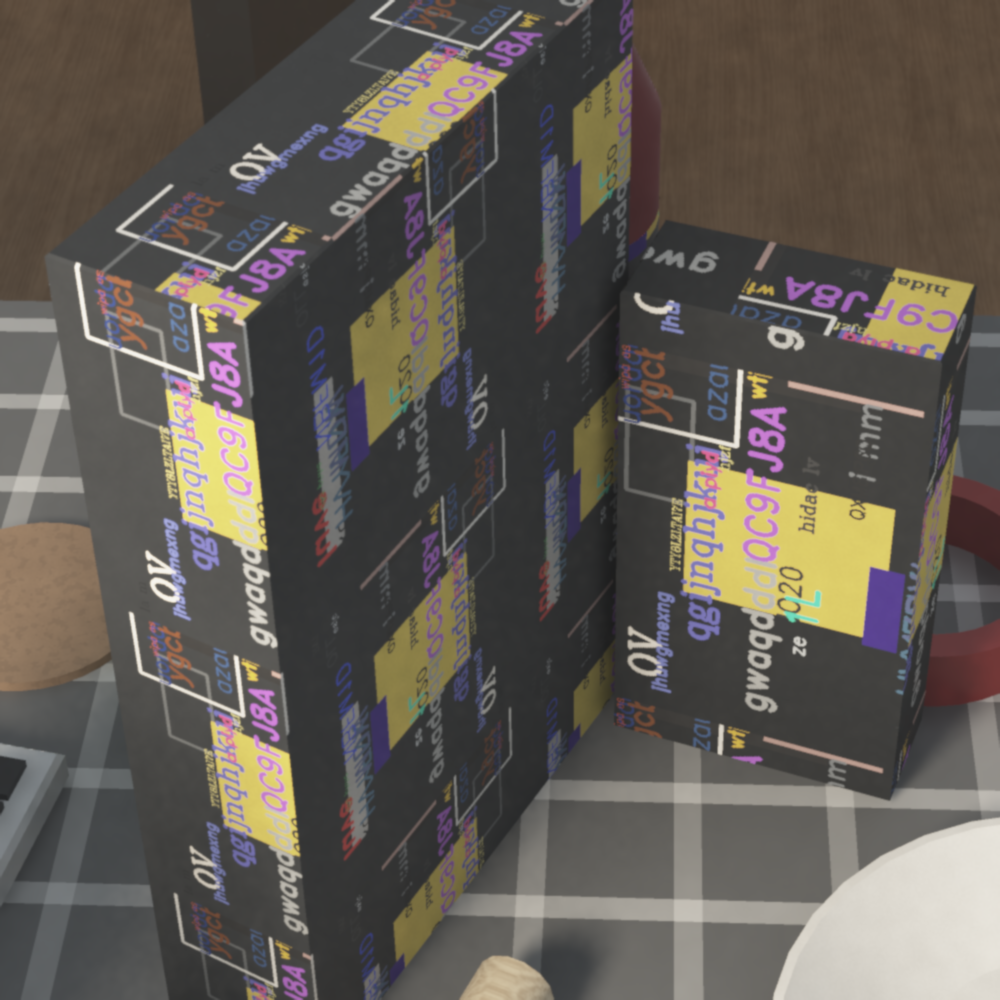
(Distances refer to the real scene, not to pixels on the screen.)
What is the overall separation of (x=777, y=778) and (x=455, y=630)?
16.2cm

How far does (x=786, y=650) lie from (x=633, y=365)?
0.376ft

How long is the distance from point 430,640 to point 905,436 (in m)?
0.151

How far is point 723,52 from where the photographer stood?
2693 mm

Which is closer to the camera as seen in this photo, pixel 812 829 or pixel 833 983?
pixel 833 983

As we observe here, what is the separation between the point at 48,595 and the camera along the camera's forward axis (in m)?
0.920

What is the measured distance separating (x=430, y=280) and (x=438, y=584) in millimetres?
104

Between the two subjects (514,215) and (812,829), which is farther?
(812,829)

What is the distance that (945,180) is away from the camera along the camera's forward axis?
2.501m

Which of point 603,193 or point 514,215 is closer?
point 514,215

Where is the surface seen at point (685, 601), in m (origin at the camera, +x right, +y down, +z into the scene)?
(0.060, 0.033, 0.819)

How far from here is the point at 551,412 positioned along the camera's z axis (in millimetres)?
752

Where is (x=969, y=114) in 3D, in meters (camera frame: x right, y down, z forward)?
(0.480, -0.394, 2.591)

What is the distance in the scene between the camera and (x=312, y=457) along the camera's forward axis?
62.8cm

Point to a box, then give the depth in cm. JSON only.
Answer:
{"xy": [783, 500], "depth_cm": 77.6}

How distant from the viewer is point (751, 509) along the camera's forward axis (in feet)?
2.571

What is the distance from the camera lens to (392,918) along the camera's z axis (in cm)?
77.0

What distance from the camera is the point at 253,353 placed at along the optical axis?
0.586 metres
